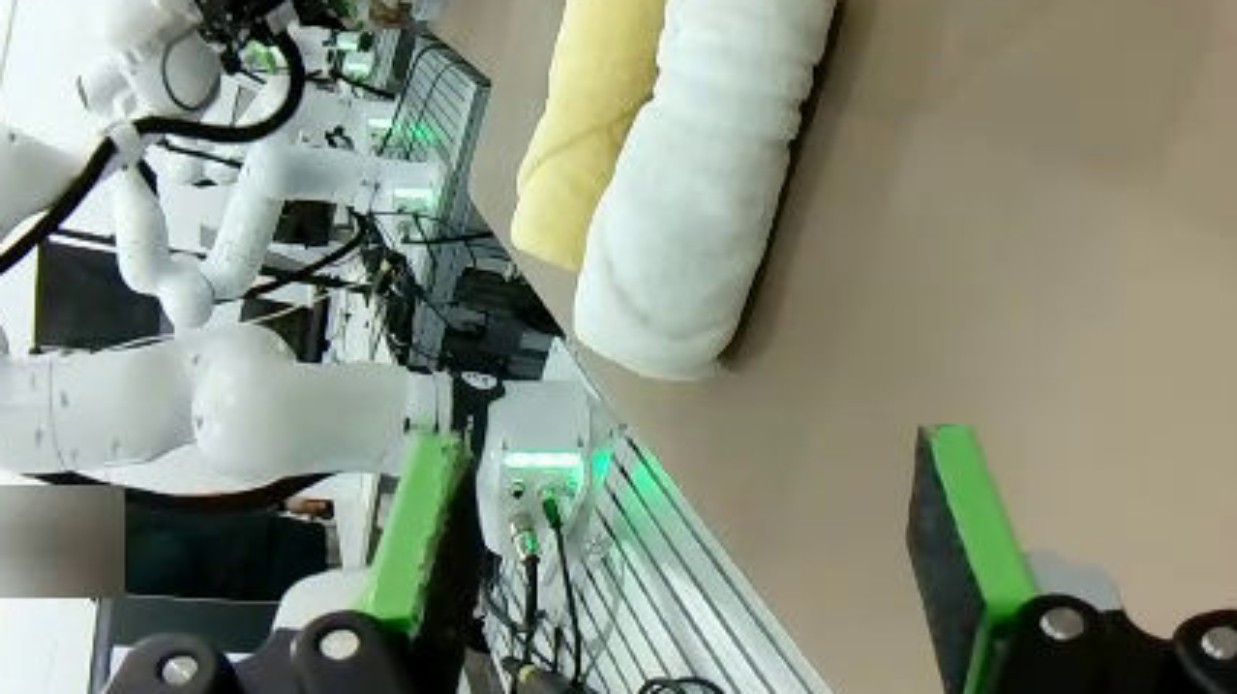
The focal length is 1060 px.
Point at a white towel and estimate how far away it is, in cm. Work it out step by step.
Pixel: (680, 233)
Edges: (627, 140), (780, 193)
Span in pixels = √((780 - 627)² + (193 - 140)²) = 162 px
Real span ≈ 7.8 cm
Distance from the camera = focal length · real span / span in pixels = 1060 · 7.8 / 162 = 51.0 cm
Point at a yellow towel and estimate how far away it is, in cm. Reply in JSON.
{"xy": [602, 74], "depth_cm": 64.8}
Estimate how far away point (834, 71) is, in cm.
50.8
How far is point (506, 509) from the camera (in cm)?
100.1
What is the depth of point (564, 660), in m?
1.00
